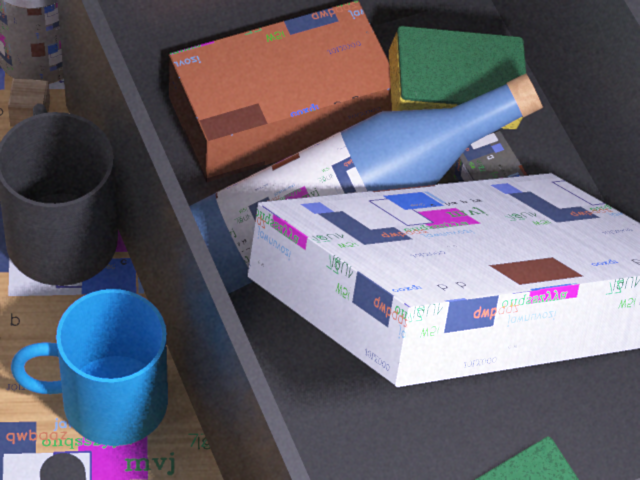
**Check: the bottle at pixel column 356, row 167 nearer than 3.1 ft to camera? Yes or no?**
No.

**Say how far the mug at pixel column 56, row 175 is from the sponge at pixel column 450, row 67. Tell me briefly.**
Best guess: 1.1 ft.

**how far away is the bottle at pixel column 356, row 167 from the cube at pixel column 27, row 98
Tell me briefly.**
About 1.0 ft apart.

**Determine whether the point at column 153, row 110 is positioned at a distance of less than 2.7 ft from the camera. Yes or no?**
No.

**distance camera the mug at pixel column 56, row 175
Tell me briefly.**
It's about 6.1 ft away.

**Let me know the depth of the sponge at pixel column 450, row 67. Tell me briefly.**
Close to 6.1 ft.

